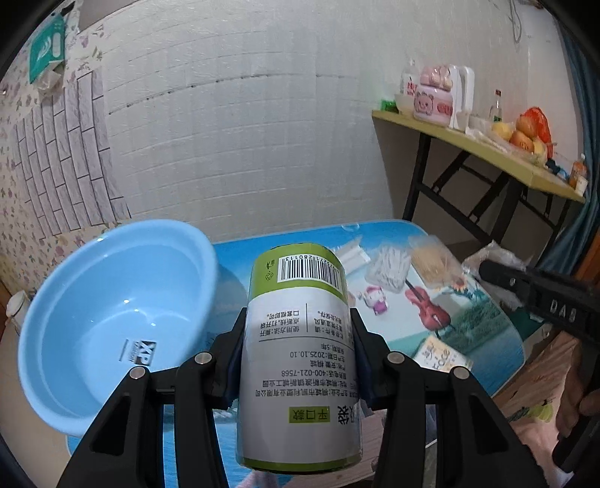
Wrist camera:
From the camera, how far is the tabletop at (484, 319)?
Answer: That's 23.0 centimetres.
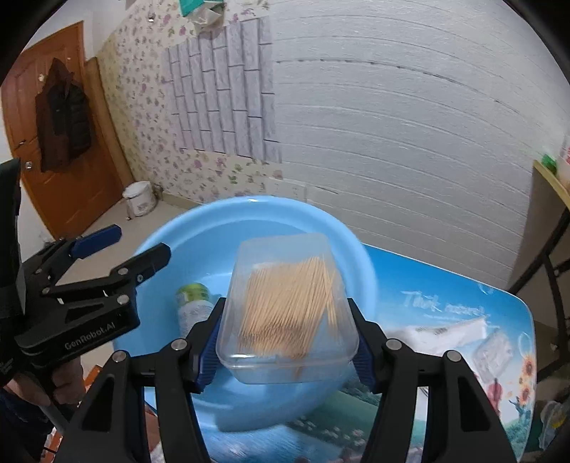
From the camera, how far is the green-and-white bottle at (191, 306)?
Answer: That's 21.2 centimetres.
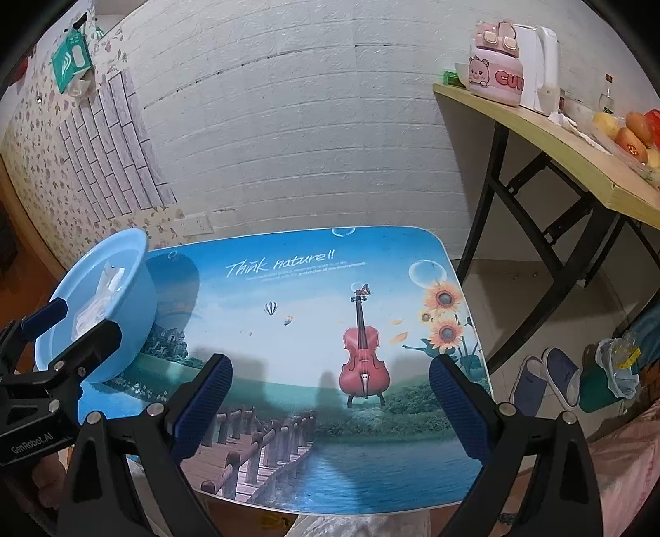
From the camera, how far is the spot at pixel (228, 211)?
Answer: That's 84.8 centimetres.
